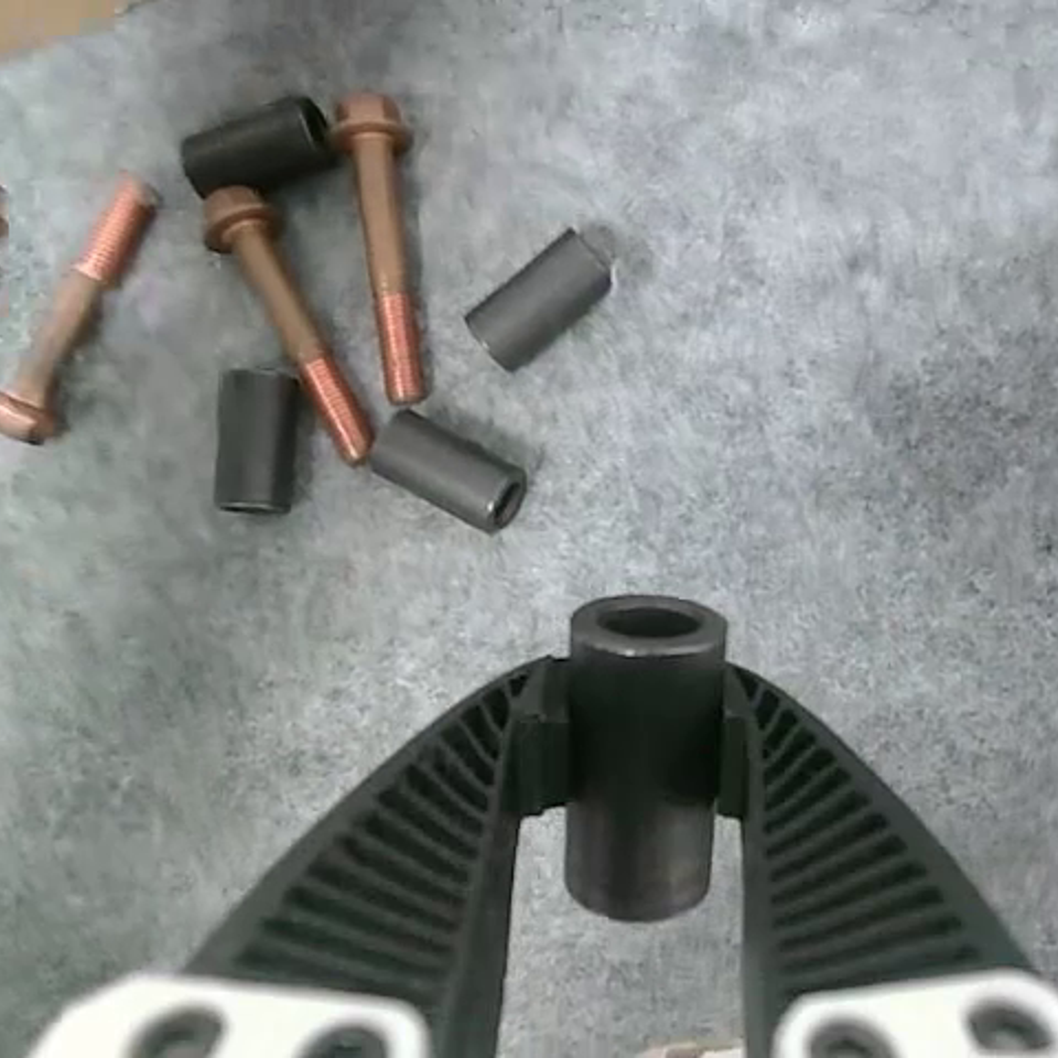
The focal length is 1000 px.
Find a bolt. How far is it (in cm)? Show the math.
Pixel: (373, 133)
Endpoints: (362, 92), (424, 388)
Span in pixels = √((424 − 362)² + (388 − 92)²) = 302 px
Physical span ≈ 7.2 cm
Distance = focal length × physical span ÷ span in pixels = 1000 × 7.2 ÷ 302 = 23.8 cm
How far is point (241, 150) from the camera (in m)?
0.245
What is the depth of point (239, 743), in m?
0.251
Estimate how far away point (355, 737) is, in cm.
24.7
